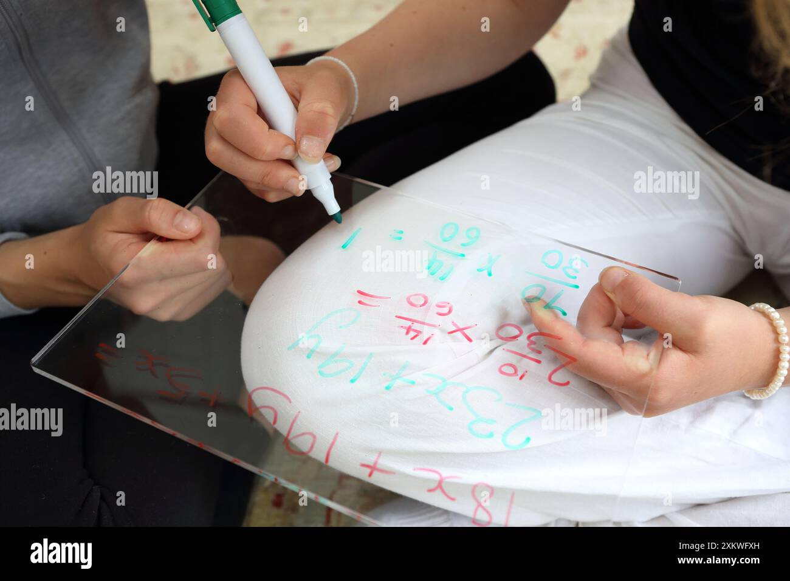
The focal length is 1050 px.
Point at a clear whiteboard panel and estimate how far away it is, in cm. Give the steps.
Position in the image: (383, 363)
Edge pixels: (70, 326), (648, 392)
Size in pixels = √((648 - 70)² + (392 - 326)²) = 582 px
Physical size ≈ 29.0 cm
Depth = focal length · physical size / size in pixels = 1050 · 29.0 / 582 = 52.3 cm
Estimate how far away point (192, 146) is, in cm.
68.2
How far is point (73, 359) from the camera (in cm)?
52.6
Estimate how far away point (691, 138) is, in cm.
59.7
